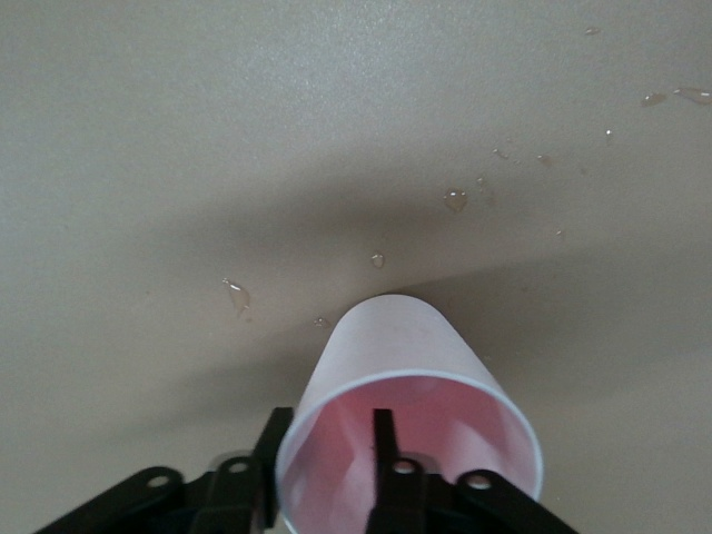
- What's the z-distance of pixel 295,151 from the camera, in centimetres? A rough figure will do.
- It's roughly 17 cm from the lens.
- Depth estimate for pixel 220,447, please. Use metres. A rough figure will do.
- I'd say 0.22 m.
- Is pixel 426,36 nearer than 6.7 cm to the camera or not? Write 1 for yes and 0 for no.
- 0
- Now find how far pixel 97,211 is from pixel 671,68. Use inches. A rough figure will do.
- 9 in
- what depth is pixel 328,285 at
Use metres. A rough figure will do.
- Roughly 0.19 m.
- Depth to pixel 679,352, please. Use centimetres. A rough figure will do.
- Roughly 20 cm.
